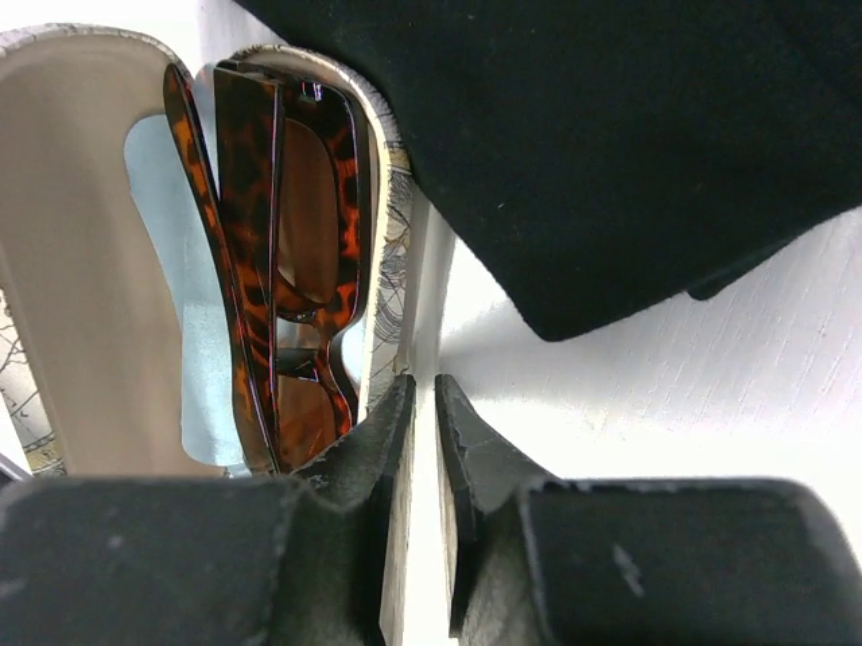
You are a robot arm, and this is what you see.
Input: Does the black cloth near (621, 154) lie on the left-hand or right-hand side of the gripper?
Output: Right
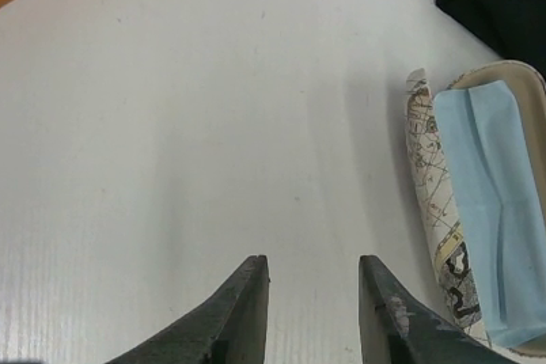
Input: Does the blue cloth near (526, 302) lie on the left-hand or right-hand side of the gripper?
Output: Right
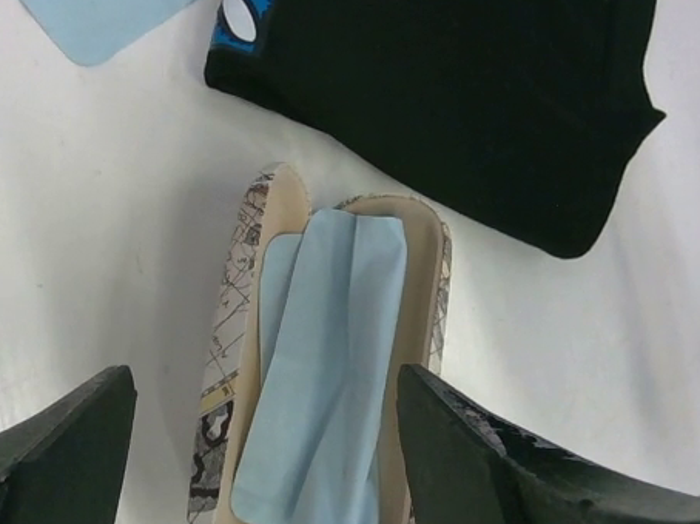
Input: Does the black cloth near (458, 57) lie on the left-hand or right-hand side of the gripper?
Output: Right
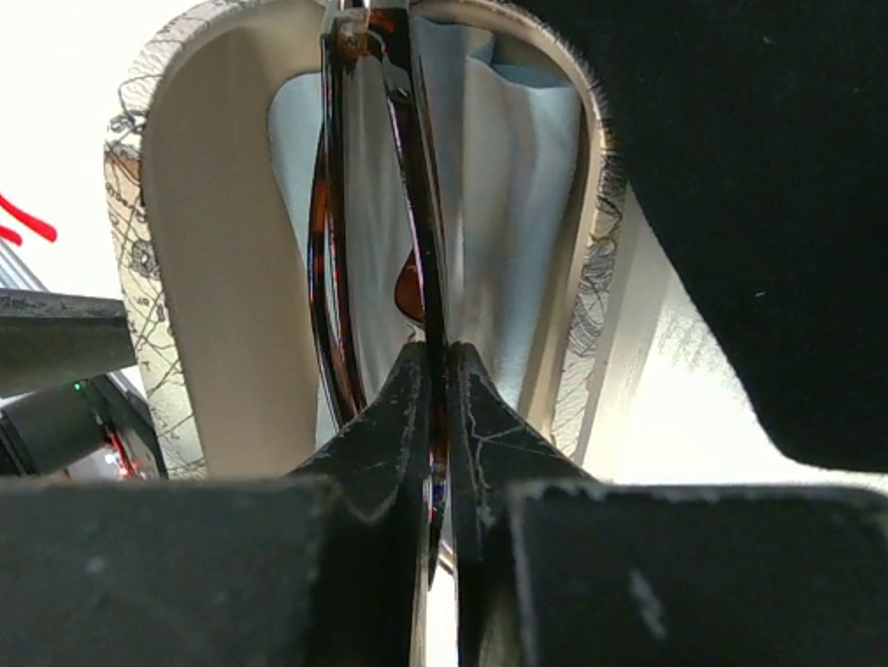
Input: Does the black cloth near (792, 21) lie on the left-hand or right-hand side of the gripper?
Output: Right
